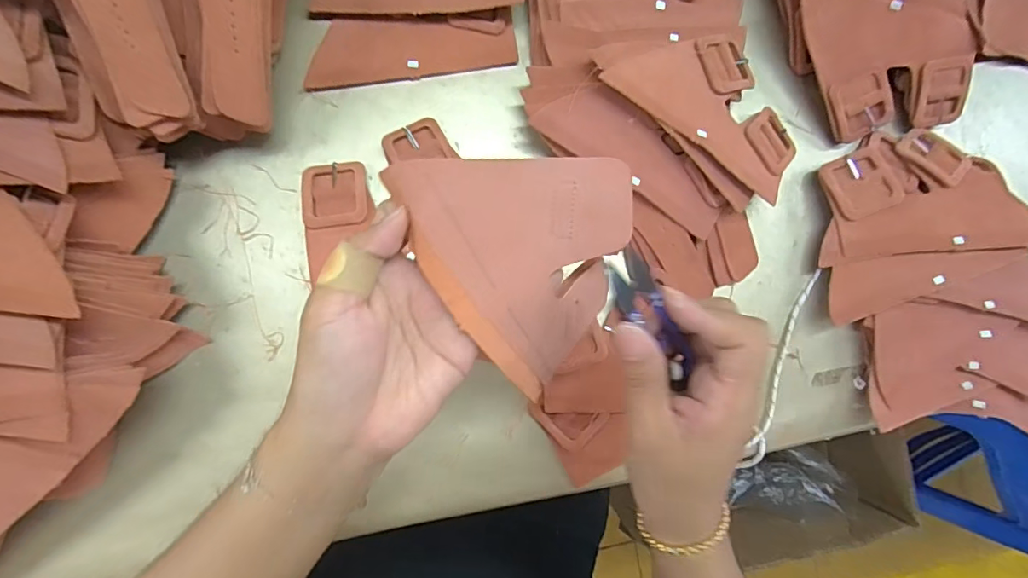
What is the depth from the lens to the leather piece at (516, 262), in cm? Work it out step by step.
Edges: (381, 181), (631, 181)
Actual size across the line of sight ≈ 12.5 cm
Size in the image = 631 − 381 = 250 px
Focal length ≈ 510 px
Depth = focal length × actual size ÷ size in the image = 510 × 12.5 ÷ 250 = 25.5 cm
